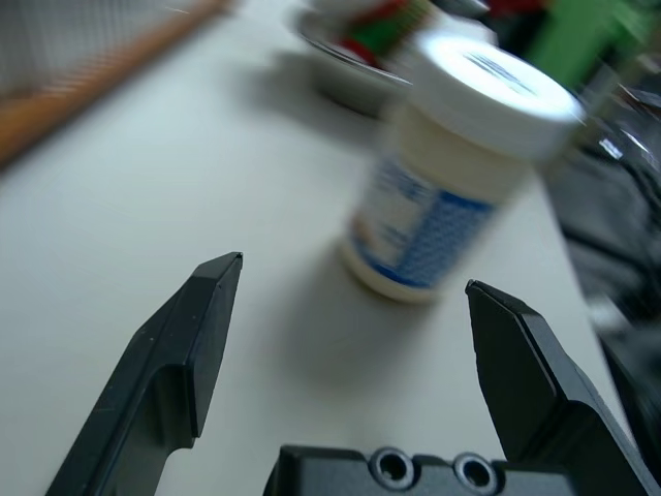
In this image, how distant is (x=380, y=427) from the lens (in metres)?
0.154

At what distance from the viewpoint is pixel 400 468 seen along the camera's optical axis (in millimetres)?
63

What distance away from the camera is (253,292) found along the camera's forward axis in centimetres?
18.5

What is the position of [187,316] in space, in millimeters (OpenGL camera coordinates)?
(-27, -12, -76)

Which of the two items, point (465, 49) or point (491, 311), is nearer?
point (491, 311)

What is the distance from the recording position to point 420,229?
17.0 cm

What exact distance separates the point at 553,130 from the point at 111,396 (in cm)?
15.1

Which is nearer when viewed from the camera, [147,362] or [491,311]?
[147,362]

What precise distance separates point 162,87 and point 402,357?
241 millimetres

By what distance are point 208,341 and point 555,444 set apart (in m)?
0.068

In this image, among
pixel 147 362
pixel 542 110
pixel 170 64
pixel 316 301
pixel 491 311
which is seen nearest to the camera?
pixel 147 362

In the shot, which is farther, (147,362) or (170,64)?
(170,64)

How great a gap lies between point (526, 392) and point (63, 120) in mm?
256

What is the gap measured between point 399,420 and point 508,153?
0.353 feet

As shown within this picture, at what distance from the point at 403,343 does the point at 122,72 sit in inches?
9.74

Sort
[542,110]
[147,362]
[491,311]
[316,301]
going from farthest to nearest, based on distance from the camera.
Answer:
[316,301] → [542,110] → [491,311] → [147,362]

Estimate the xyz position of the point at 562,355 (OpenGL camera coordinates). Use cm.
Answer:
(4.6, -2.1, -8.0)

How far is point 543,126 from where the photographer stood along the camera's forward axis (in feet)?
0.455

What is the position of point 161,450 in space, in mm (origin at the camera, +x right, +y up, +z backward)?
(-30, -35, -71)

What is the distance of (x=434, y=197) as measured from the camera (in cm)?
16.1

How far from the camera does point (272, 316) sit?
0.179m

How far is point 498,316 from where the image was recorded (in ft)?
0.310

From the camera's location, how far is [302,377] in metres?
0.161
